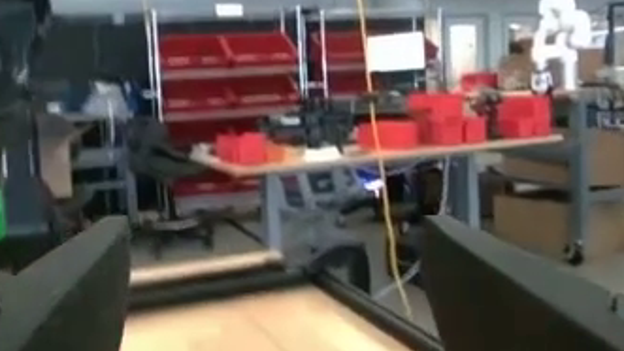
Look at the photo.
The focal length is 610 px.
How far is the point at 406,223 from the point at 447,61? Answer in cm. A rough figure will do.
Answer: ~199 cm
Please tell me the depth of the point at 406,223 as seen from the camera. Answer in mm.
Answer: ~3892 mm
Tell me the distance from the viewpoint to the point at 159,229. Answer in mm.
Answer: ~3978 mm
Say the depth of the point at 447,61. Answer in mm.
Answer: ~5328 mm
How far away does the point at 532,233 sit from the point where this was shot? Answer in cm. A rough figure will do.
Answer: ~389 cm
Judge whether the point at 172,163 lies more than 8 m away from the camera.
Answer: no
